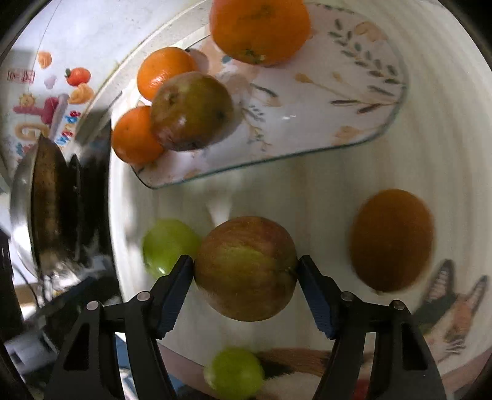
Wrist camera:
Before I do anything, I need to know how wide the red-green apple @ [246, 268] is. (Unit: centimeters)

5.4 centimeters.

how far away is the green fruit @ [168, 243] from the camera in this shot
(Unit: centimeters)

13.6 centimeters.

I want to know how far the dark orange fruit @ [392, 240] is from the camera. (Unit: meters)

0.065 meters.

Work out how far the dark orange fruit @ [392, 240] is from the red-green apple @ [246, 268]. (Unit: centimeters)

6.9 centimeters.

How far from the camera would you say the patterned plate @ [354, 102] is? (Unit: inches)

3.9 inches.

